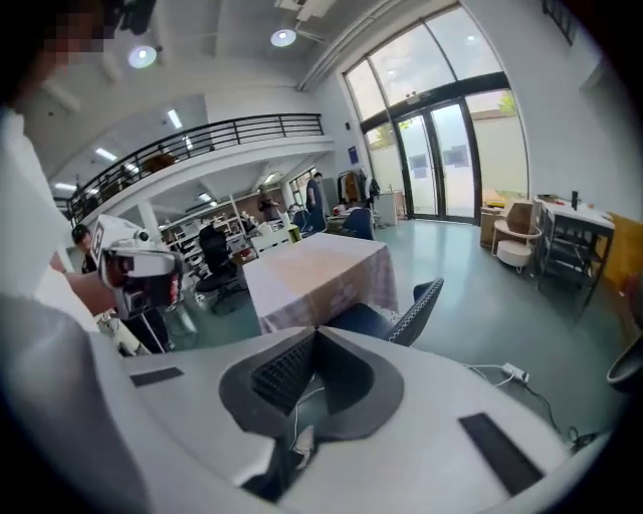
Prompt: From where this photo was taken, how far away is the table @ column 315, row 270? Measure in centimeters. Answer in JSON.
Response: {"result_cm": 71.0}

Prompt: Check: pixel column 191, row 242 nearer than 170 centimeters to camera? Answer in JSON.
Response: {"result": false}

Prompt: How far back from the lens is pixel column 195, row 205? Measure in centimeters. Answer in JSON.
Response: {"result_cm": 513.2}

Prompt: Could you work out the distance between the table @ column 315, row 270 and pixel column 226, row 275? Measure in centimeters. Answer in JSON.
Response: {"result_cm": 172.6}

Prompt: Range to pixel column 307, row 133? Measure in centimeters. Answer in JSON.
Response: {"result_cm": 397.5}

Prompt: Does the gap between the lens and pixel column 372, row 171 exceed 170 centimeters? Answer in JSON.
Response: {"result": true}

